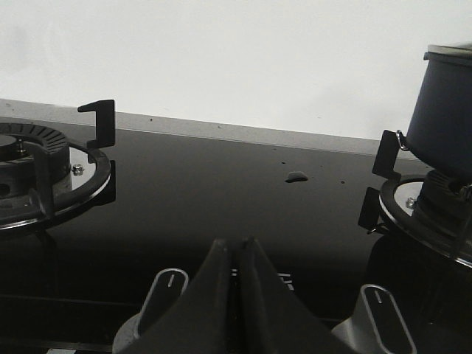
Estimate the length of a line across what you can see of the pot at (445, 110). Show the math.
Actual size ≈ 9.7 cm
Opposite edges: (438, 46), (438, 169)
Size in pixels = 169 − 46 = 123 px
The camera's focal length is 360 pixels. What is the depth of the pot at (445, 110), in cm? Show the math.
Depth = focal length × actual size ÷ size in pixels = 360 × 9.7 ÷ 123 = 28.4 cm
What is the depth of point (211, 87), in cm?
54.8
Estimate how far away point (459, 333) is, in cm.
21.6
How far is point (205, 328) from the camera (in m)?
0.067
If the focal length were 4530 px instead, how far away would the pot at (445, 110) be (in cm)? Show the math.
Depth = focal length × actual size ÷ size in pixels = 4530 × 9.7 ÷ 123 = 357.2 cm
